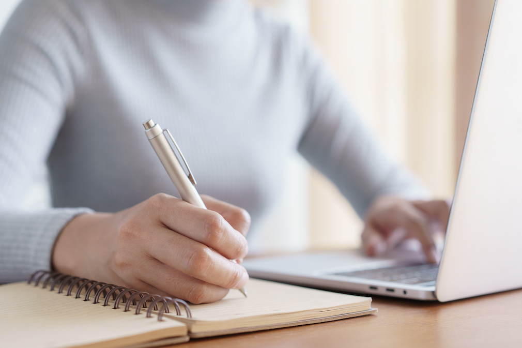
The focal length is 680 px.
Operator: What's the camera-distance offset of the laptop keyboard at x=400, y=274 beyond the pen at x=174, y=166?
Robot: 5.0 in
Operator: If I'm looking through this camera, how far away is the silver pen clip?
Robot: 18.4 in
Operator: Does the point at x=386, y=289 fall at a range of less than 10 in from the camera?
Robot: nope
Operator: Is the point at x=94, y=79 out past 60 in from the camera?
Robot: nope
Operator: Tell me the distance from the camera to the point at x=35, y=250.
Robot: 21.9 in
